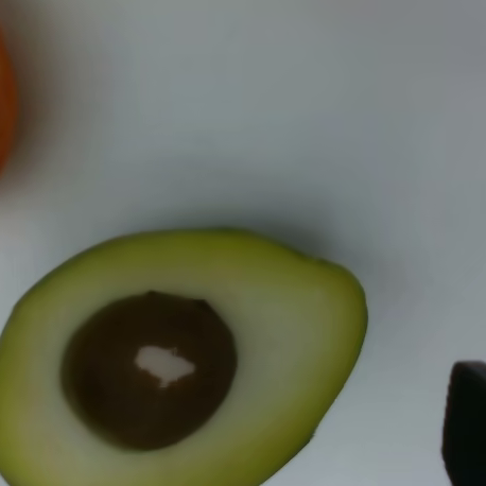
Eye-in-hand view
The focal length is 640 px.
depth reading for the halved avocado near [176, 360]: 0.140m
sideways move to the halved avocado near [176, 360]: 0.004m to the left
